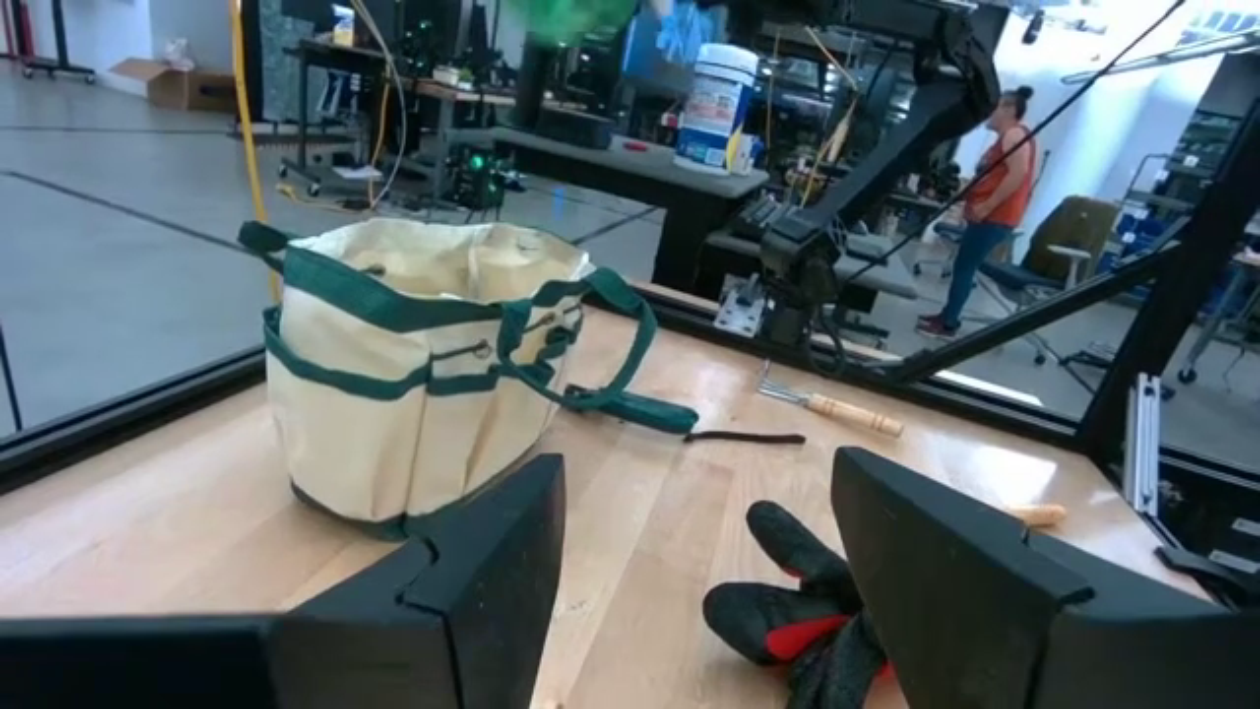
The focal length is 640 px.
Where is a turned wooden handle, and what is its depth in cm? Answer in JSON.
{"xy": [819, 404], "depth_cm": 63.8}
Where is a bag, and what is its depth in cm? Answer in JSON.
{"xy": [422, 327], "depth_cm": 29.9}
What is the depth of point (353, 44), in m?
4.14
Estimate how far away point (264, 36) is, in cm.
429.4
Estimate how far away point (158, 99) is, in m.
5.18
